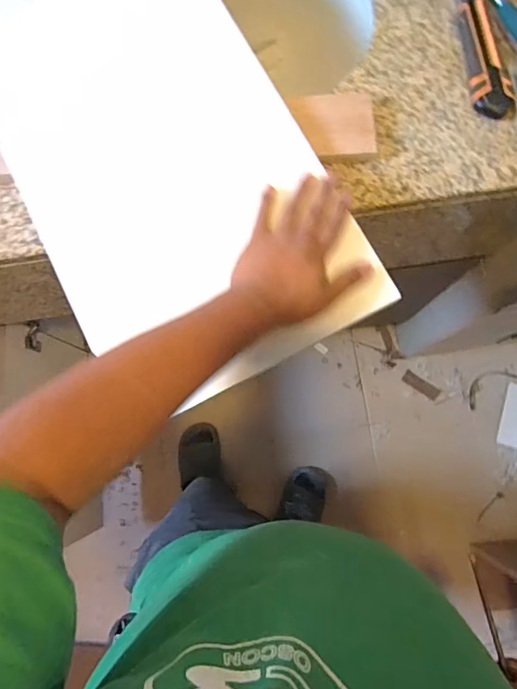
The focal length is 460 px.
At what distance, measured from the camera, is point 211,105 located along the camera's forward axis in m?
0.541

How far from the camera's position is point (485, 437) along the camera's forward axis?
1323 millimetres

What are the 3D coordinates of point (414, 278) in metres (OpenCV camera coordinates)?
(0.451, -0.193, 1.321)

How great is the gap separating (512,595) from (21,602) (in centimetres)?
135.6

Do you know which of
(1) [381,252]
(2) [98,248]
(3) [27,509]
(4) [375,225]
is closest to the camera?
(3) [27,509]

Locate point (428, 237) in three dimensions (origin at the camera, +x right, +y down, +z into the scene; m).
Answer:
(0.250, -0.158, 0.672)

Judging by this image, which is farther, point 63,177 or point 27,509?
point 63,177

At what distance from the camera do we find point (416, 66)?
56.0 centimetres

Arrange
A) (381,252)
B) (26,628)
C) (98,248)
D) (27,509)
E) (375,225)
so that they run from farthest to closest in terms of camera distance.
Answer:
1. (381,252)
2. (375,225)
3. (98,248)
4. (27,509)
5. (26,628)

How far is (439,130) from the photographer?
54.4cm

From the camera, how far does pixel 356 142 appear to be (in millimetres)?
524

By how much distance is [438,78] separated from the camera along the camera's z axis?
557 mm

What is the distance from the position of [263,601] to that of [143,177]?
0.463 meters

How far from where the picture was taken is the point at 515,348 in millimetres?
1365

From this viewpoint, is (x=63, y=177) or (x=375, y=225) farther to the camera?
(x=375, y=225)

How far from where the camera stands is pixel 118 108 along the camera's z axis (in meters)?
0.547

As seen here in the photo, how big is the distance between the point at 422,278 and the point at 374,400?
379mm

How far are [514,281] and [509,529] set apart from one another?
0.863 meters

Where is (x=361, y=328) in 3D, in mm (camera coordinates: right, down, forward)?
(314, -50, 1393)

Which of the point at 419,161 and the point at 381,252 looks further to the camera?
the point at 381,252

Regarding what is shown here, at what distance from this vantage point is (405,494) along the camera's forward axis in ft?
4.284

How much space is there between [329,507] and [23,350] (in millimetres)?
898

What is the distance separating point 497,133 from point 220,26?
1.174 ft
